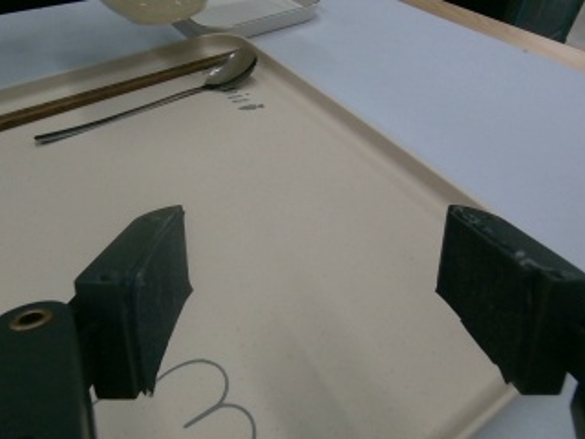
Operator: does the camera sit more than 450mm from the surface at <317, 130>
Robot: no
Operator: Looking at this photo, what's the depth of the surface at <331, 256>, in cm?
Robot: It's 20.9cm away.
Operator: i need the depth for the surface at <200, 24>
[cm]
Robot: Estimated at 41.3cm.
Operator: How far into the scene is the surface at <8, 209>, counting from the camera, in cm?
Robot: The depth is 23.9cm.
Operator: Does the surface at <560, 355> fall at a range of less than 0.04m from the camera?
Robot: no
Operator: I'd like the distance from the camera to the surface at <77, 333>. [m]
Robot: Roughly 0.066m from the viewpoint.
